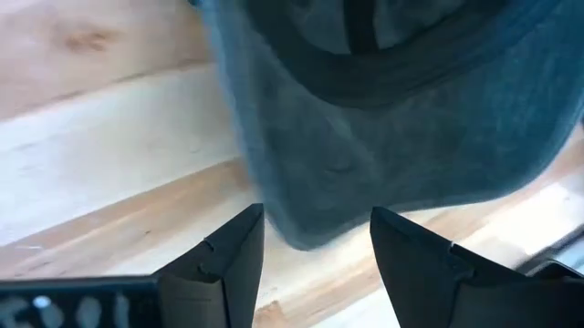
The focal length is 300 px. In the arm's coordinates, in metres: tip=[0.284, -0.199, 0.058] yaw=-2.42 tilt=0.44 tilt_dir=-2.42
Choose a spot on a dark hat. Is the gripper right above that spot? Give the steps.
Dark hat: at (406, 99)
Where the gripper would land: (275, 177)
Offset right in the picture ≈ 0.075 m
Offset up in the picture ≈ 0.035 m
Picture right, in the arm's axes = (cos(yaw), sin(yaw)) = (cos(-2.42), sin(-2.42)) = (-0.751, -0.661)
Picture up, in the arm's axes = (-sin(yaw), cos(yaw)) = (0.661, -0.751)
Move = offset right · picture right + offset up · picture up = 0.075 · (-0.751, -0.661) + 0.035 · (0.661, -0.751) = (-0.033, -0.076) m
Target = tip + move = (0.284, -0.199) + (-0.033, -0.076) = (0.251, -0.275) m
Distance to move = √((-0.033)² + (-0.076)²) = 0.083 m
Lined up (within 0.02 m)? 0.083 ≥ 0.02, so no
